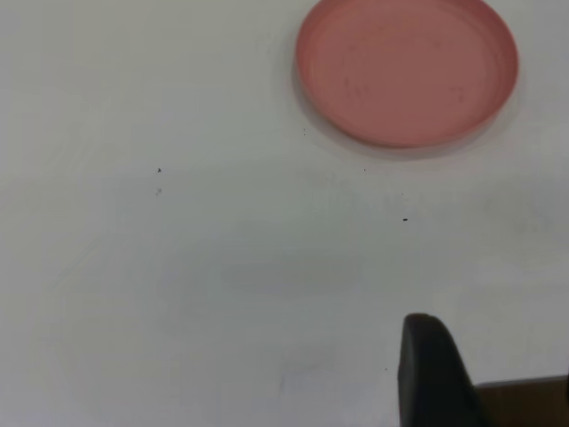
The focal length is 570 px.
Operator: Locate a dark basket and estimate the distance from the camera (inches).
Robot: no dark basket visible
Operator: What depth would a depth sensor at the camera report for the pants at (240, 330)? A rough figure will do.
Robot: no pants visible
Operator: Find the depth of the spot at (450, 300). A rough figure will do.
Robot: 17 inches
